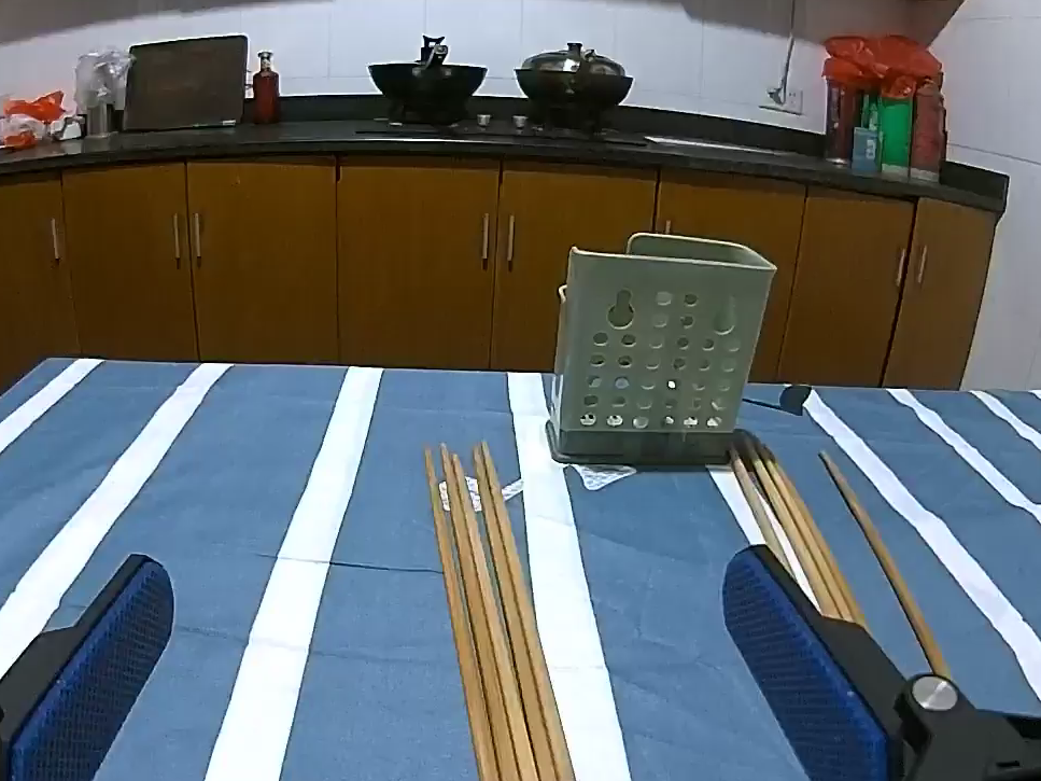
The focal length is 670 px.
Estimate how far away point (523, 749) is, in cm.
23.0
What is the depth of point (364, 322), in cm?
166.8
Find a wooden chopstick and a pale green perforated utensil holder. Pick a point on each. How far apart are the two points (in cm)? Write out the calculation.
Wooden chopstick: pixel (441, 519), depth: about 37.9 cm
Pale green perforated utensil holder: pixel (663, 320), depth: about 40.7 cm
Offset in the image plane: about 18.3 cm
Depth offset = 40.7 - 37.9 = 2.8 cm
Distance = sqrt(offset in the image plane^2 + depth offset^2) = sqrt(18.3^2 + 2.8^2) = 18.5 cm
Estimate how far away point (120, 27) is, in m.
1.885
